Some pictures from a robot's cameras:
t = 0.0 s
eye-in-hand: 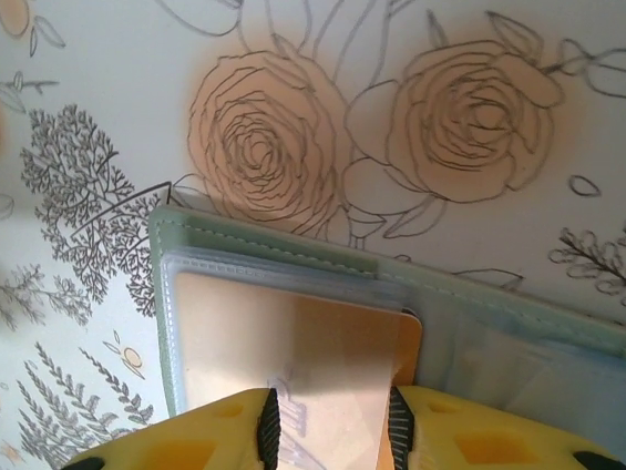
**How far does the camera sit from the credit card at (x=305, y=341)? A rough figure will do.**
about 10 centimeters

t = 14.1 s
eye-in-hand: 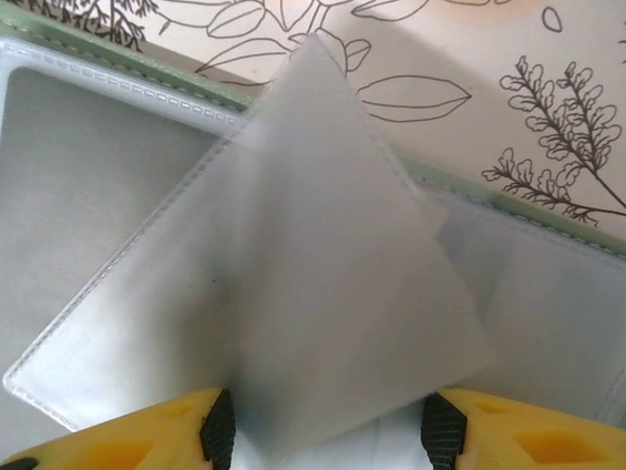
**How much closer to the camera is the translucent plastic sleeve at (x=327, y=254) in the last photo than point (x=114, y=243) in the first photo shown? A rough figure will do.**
5 centimeters

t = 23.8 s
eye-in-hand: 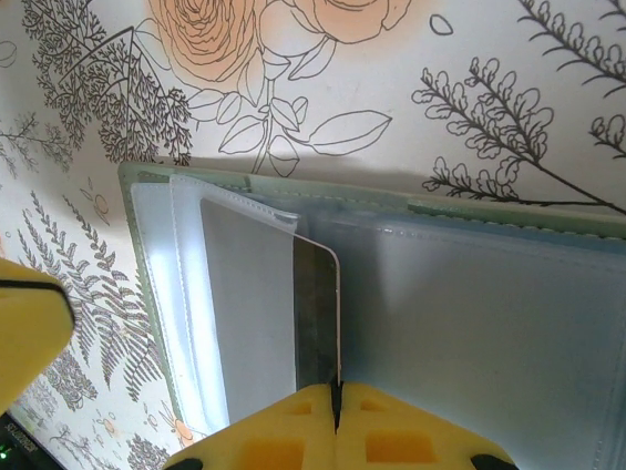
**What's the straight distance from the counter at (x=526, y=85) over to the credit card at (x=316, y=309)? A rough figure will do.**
about 6 centimeters

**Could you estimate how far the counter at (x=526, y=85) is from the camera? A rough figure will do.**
about 7 centimeters

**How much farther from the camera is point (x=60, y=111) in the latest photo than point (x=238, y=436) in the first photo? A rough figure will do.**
9 centimeters

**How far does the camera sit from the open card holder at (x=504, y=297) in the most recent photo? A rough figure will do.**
about 8 centimeters

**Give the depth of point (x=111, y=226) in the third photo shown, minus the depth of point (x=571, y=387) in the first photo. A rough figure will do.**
9 centimeters

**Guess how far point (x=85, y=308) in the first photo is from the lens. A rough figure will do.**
about 14 centimeters

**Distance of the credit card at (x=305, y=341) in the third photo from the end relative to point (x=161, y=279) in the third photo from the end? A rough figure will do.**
about 5 centimeters

